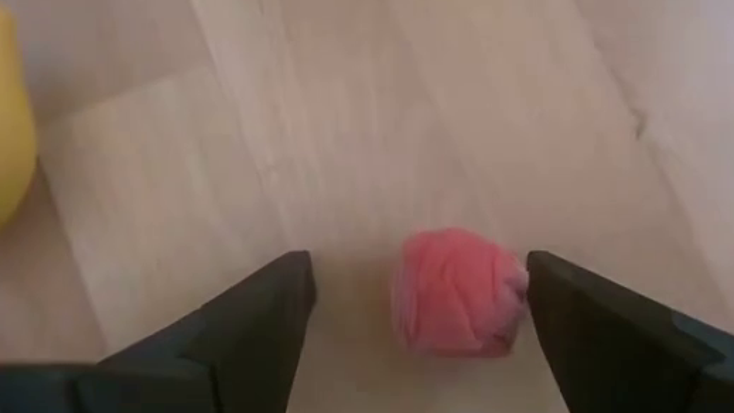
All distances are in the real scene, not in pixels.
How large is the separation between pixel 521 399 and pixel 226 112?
4.12 inches

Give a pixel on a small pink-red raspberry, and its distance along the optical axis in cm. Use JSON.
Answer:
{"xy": [460, 292], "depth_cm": 9.7}

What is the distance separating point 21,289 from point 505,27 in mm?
141

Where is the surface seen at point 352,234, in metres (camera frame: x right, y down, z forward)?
(-0.004, 0.007, 0.118)

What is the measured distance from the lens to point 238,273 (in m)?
0.114

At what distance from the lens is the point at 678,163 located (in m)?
0.128

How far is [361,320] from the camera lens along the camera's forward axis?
11.5cm

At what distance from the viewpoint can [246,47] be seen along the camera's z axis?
0.396 feet

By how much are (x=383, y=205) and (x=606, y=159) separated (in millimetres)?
63

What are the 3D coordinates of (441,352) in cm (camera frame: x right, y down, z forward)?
(1.6, 3.1, 9.9)

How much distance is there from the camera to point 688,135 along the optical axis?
0.423 feet

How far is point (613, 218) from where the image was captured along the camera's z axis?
124 mm

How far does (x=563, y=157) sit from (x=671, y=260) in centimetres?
4.0

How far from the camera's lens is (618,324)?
0.243 ft

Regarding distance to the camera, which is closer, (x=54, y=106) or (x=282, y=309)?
(x=282, y=309)

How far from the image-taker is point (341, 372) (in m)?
0.114

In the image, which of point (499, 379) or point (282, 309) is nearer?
point (282, 309)
